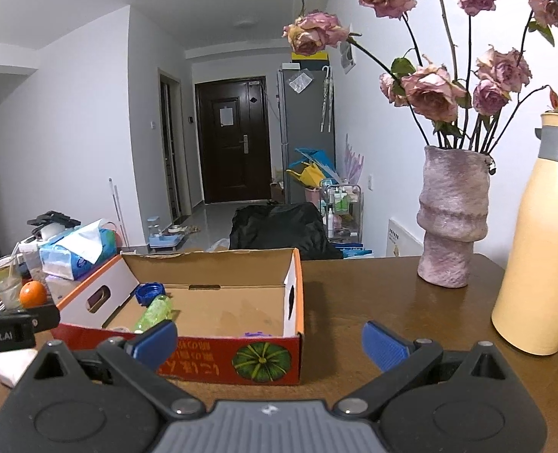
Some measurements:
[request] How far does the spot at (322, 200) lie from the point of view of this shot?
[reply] Depth: 2137mm.
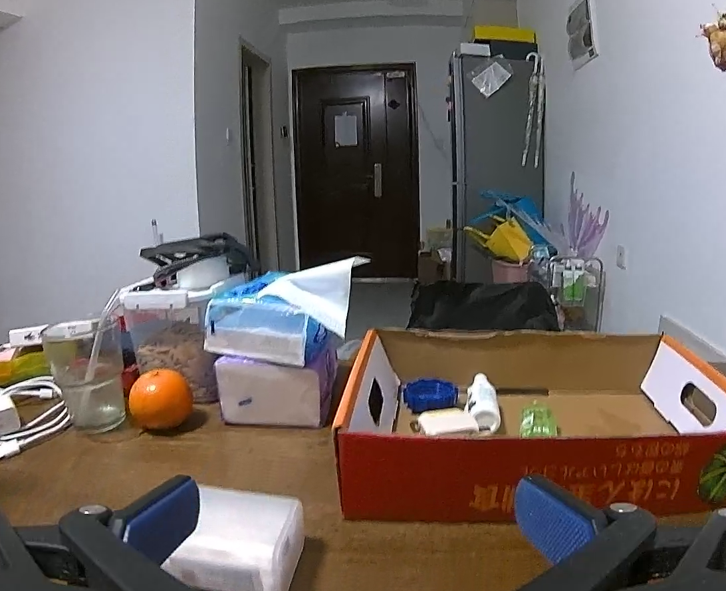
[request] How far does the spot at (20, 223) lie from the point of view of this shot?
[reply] Depth: 2709mm.
